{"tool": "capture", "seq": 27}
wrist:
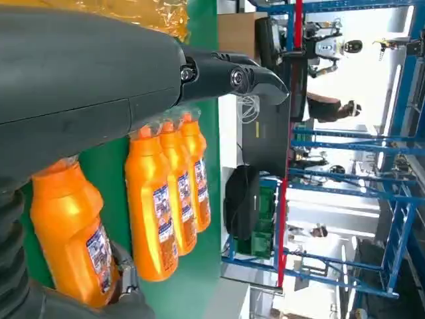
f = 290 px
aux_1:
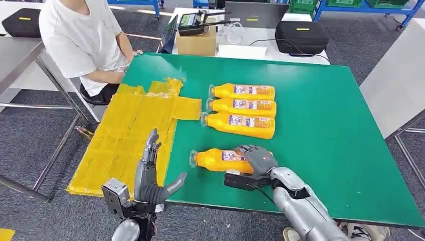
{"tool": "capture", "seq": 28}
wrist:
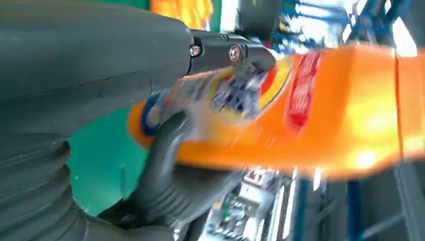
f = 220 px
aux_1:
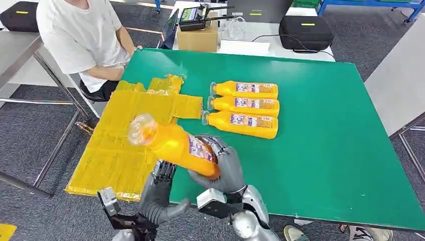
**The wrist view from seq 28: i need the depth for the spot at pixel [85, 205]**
About 15.1 inches.

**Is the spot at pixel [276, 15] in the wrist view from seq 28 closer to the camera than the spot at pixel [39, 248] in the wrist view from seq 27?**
No.

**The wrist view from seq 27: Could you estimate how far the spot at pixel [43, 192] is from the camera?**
About 10.6 inches.

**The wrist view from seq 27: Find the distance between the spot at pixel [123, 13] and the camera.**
About 16.8 inches.

